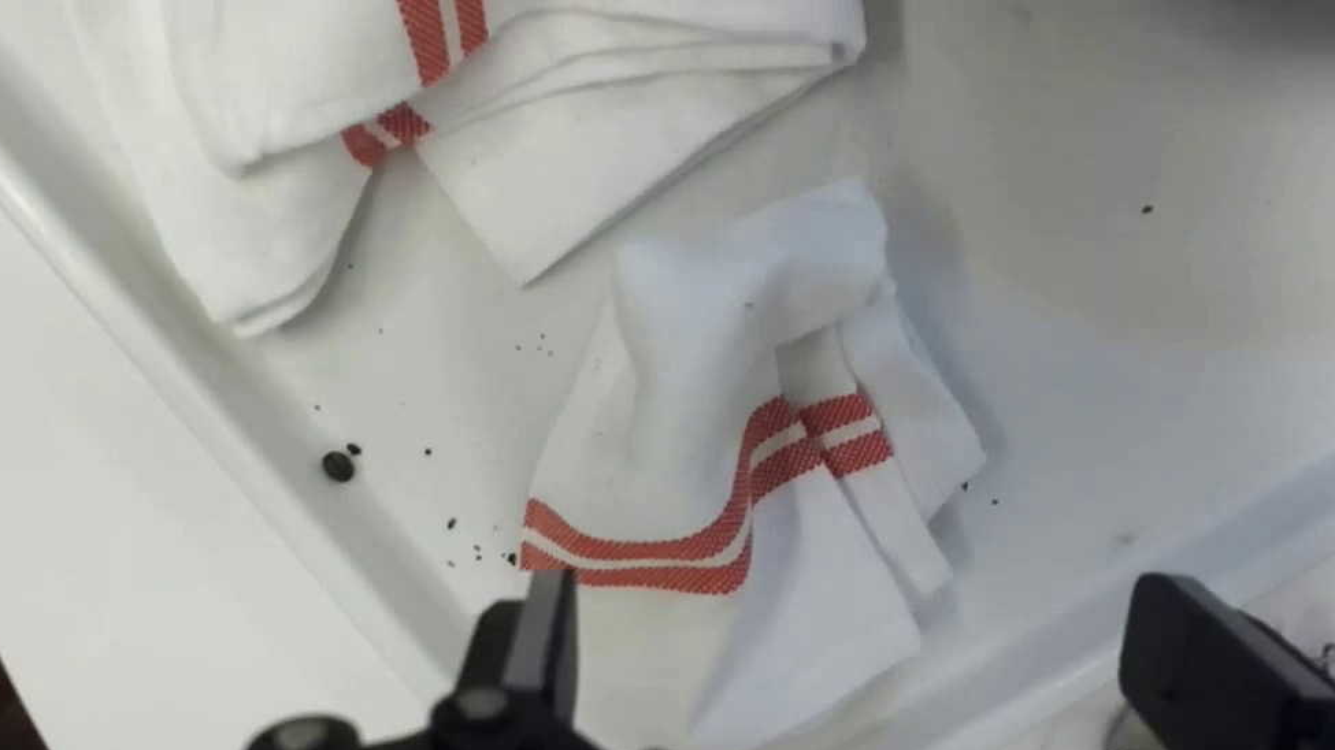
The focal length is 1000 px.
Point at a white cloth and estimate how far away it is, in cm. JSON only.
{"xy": [690, 504], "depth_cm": 27.3}
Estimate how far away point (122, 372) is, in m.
0.32
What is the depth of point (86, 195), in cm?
29.7
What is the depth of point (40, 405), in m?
0.33
